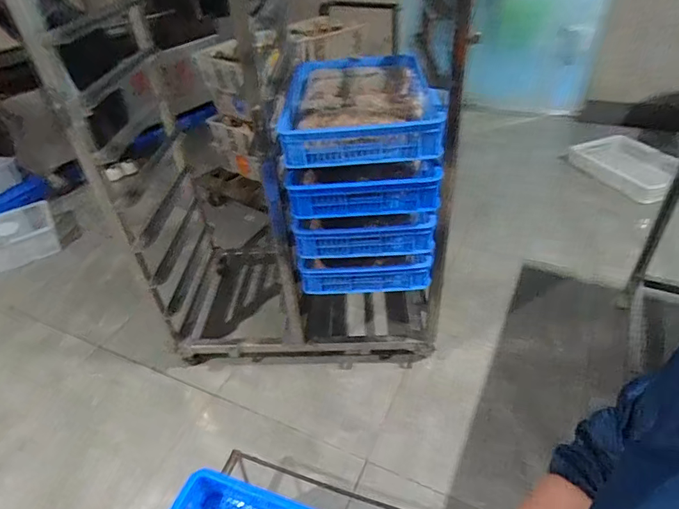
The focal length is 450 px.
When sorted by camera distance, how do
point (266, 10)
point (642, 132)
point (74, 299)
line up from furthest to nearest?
point (642, 132) → point (74, 299) → point (266, 10)

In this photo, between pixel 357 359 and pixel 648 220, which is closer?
pixel 357 359

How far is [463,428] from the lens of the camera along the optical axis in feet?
4.665

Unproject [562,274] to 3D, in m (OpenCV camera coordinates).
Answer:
(0.952, 0.083, 1.915)

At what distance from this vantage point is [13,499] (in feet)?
4.254

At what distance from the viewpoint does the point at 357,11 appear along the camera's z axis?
2.274 metres

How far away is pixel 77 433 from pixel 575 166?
2.378 m

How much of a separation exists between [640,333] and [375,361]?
35.79 inches

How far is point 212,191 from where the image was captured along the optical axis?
92.75 inches

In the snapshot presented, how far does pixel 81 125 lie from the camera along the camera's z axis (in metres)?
1.157

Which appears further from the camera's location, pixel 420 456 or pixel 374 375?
pixel 374 375

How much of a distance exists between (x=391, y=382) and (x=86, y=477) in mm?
999

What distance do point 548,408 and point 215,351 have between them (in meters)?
1.128

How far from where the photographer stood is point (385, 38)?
262.0 centimetres

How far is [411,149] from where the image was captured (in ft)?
3.534

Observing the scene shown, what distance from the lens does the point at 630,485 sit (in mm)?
231

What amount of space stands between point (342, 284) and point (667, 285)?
1.146m

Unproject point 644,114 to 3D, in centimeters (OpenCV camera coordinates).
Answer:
(155.3, -71.6, 228.6)

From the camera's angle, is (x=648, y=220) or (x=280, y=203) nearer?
(x=280, y=203)

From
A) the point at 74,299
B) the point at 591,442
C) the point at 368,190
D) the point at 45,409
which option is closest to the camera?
the point at 591,442

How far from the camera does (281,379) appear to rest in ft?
5.251

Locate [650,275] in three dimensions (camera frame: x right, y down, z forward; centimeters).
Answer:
(108.3, 7.2, 156.1)

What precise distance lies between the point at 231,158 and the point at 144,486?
5.205 ft
